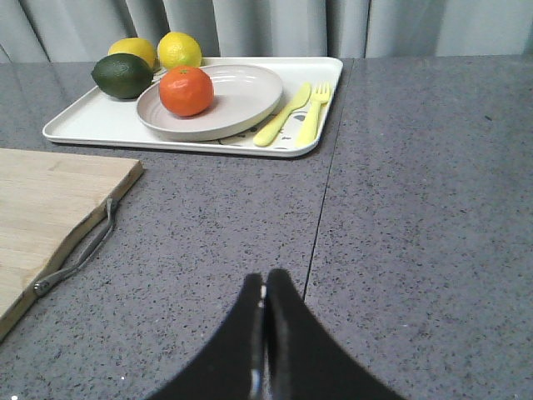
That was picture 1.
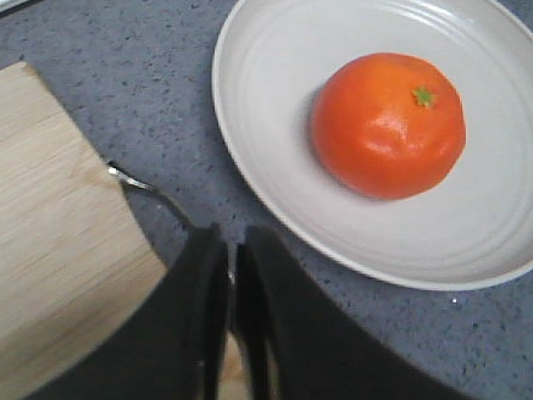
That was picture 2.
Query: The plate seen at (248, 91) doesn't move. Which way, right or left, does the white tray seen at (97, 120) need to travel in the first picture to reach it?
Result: Right.
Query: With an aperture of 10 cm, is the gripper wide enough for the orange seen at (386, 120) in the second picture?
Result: Yes.
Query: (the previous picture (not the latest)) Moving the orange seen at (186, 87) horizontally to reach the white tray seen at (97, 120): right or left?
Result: Left.
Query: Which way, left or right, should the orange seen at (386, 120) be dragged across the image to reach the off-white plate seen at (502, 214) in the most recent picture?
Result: Right.
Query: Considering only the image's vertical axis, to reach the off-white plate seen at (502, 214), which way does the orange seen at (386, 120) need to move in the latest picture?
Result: Down.
